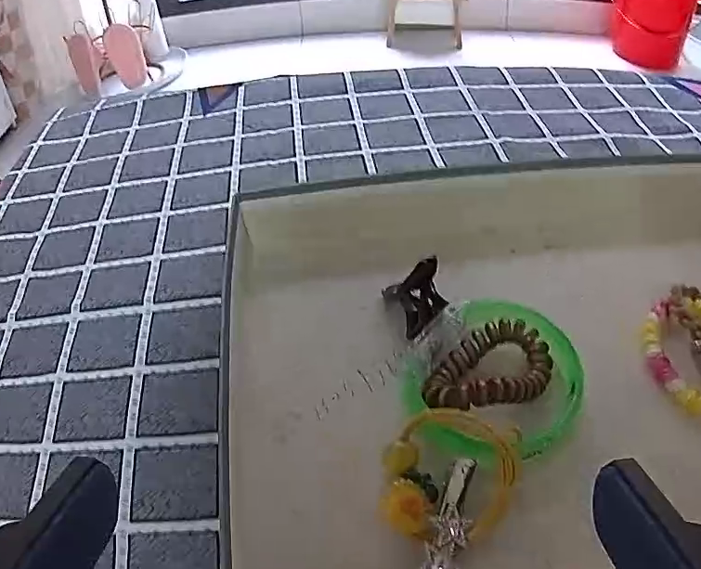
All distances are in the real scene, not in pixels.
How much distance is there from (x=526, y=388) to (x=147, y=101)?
380mm

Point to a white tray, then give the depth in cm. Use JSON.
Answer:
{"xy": [312, 499], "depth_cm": 20.3}

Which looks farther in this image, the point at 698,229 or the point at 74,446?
the point at 698,229

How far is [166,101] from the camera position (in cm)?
43.6

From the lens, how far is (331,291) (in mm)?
276

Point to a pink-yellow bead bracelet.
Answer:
(688, 397)

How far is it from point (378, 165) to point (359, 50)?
5.243 ft

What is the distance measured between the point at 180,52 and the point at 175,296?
1891 millimetres

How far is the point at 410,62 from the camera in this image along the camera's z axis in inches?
66.75

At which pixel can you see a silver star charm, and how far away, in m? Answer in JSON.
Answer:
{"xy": [448, 515], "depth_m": 0.187}

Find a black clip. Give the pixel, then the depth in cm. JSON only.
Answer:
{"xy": [419, 295], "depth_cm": 24.5}

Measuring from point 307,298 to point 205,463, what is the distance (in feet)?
0.31

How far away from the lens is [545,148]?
0.36 meters

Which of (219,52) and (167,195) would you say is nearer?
(167,195)

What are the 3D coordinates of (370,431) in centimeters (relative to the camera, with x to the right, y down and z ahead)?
(0.8, 5.8, 22.2)

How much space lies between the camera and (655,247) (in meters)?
0.28

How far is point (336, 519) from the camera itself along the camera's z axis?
0.20 meters

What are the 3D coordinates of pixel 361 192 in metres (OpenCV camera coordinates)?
(0.006, -0.047, 0.288)

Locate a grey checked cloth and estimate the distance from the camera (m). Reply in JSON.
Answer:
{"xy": [126, 239], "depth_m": 0.320}

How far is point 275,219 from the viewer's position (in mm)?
290

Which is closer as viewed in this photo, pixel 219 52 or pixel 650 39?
pixel 650 39

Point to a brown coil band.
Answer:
(493,369)

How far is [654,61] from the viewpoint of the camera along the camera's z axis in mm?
1630
